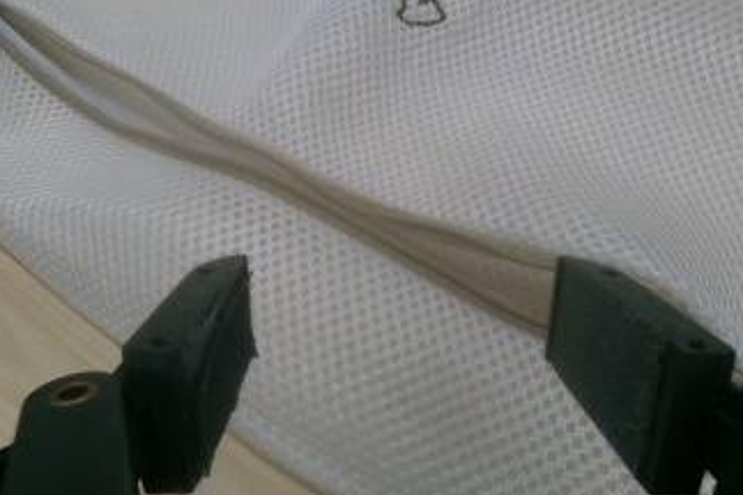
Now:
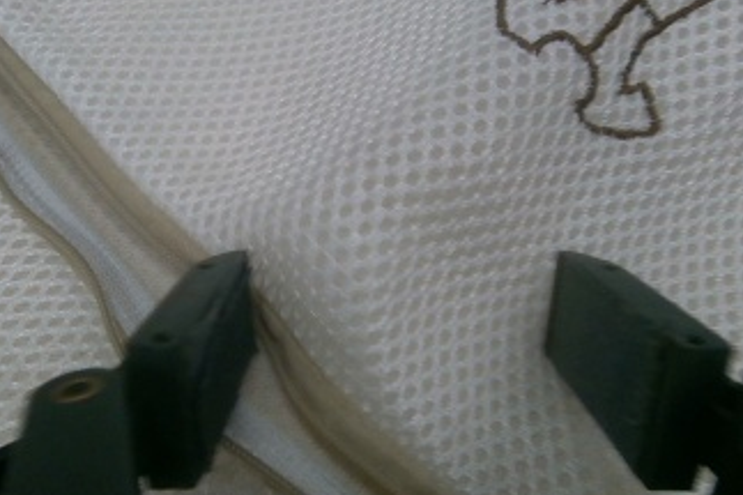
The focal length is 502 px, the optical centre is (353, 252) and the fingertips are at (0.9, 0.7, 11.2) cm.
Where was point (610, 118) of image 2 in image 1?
[418, 16]
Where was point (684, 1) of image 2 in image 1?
out of view
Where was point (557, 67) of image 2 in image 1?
out of view
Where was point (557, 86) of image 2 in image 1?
[383, 4]
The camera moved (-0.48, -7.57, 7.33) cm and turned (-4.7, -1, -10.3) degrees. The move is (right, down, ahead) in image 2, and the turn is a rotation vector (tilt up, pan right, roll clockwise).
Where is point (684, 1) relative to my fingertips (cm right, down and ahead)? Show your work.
Match in image 1: out of view, so can't triangulate
Depth ≈ 12.1 cm
Right of the camera = (x - centre x) × depth / focal length = (684 - 353) × 12.1 / 502 = 8.0 cm
Down from the camera = (y - centre y) × depth / focal length = (1 - 252) × 12.1 / 502 = -6.0 cm
From the fingertips = (right, down, depth) - fingertips = (8.0, -6.0, 12.1) - (0.9, 0.7, 11.2) = (7.1, -6.7, 0.9) cm
Would closing now pinch that exact spot? no
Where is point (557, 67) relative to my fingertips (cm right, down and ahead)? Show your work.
Match in image 1: out of view, so can't triangulate
Depth ≈ 12.0 cm
Right of the camera = (x - centre x) × depth / focal length = (557 - 353) × 12.0 / 502 = 4.9 cm
Down from the camera = (y - centre y) × depth / focal length = (67 - 252) × 12.0 / 502 = -4.4 cm
From the fingertips = (right, down, depth) - fingertips = (4.9, -4.4, 12.0) - (0.9, 0.7, 11.2) = (4.0, -5.1, 0.8) cm
Would closing now pinch that exact spot? no
